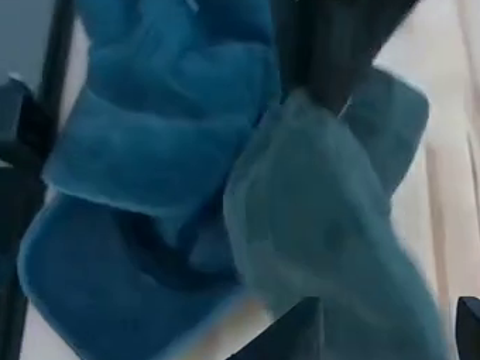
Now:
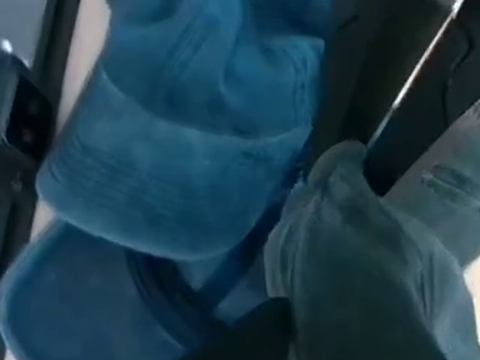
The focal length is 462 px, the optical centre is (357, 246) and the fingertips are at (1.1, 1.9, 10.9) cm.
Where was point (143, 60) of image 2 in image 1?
[112, 70]
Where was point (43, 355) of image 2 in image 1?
[55, 302]
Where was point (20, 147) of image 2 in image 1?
[29, 146]
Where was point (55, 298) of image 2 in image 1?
[62, 259]
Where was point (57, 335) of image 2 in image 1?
[65, 286]
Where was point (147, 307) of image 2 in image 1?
[134, 263]
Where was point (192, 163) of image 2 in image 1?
[159, 142]
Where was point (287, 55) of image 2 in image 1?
[226, 56]
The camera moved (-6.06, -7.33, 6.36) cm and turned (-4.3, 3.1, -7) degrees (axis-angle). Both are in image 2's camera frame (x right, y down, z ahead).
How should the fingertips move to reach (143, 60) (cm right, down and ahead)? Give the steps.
Same point in image 1: (112, 70)
Lens distortion: small
With the camera's turn undone = (112, 70) rotated by (4.3, -3.1, 7) degrees = (97, -10)
Shift in y = -10 - 60 = -70 px
Pixels from centre = -10 - 246 = -256 px
Depth = (focal length * move down - pixels from centre * move ahead) / shift = (462 * (-7.33) - (-256) * 6.36) / (-70) = (-3386.46 - (-1628.16)) / (-70) = -1758.3 / (-70) = 25.1 cm
Right of the camera: about -11.8 cm
Down from the camera: about -10.3 cm
From the fingertips = (right, down, depth) - fingertips = (-11.8, -10.3, 25.1) - (1.1, 1.9, 10.9) = (-12.9, -12.2, 14.2) cm
Would closing now pinch that exact spot? no
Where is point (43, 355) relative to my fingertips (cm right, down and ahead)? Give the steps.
Same point in image 1: (55, 302)
Lens distortion: small
With the camera's turn undone = (55, 302) rotated by (4.3, -3.1, 7) degrees = (16, 229)
Shift in y = 229 - 355 = -126 px
Pixels from centre = 229 - 246 = -17 px
Depth = (focal length * move down - pixels from centre * move ahead) / shift = (462 * (-7.33) - (-17) * 6.36) / (-126) = (-3386.46 - (-108.12)) / (-126) = -3278.34 / (-126) = 26.0 cm
Right of the camera: about -17.9 cm
Down from the camera: about 6.2 cm
From the fingertips = (right, down, depth) - fingertips = (-17.9, 6.2, 26.0) - (1.1, 1.9, 10.9) = (-19.0, 4.3, 15.1) cm
Would closing now pinch that exact spot? no
